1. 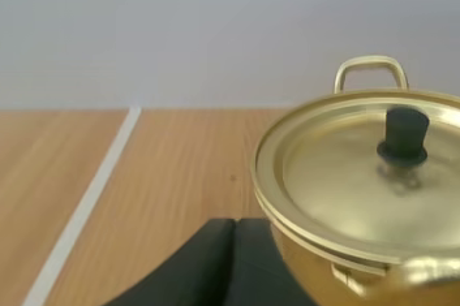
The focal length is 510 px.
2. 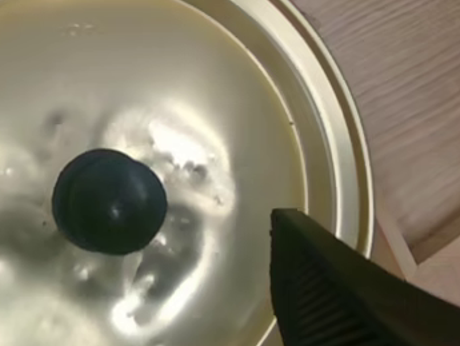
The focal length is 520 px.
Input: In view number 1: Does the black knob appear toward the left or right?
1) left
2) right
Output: 2
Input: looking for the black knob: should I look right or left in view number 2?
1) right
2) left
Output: 2
